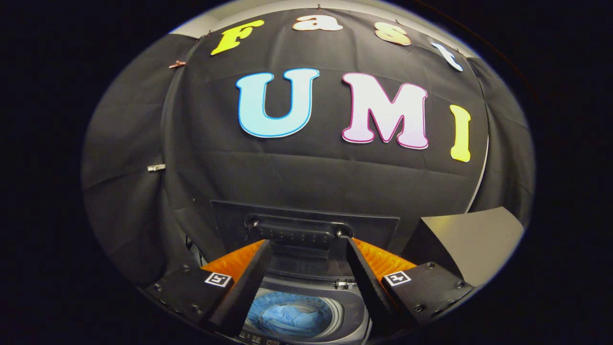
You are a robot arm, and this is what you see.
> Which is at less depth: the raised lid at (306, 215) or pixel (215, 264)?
Pixel (215, 264).
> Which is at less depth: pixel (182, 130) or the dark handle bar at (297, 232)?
The dark handle bar at (297, 232).
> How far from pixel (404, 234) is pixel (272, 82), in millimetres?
945 mm.
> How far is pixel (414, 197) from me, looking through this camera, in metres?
0.556 m.
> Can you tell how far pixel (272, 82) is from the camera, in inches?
18.4 in.
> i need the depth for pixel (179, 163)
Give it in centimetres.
59.6 cm.
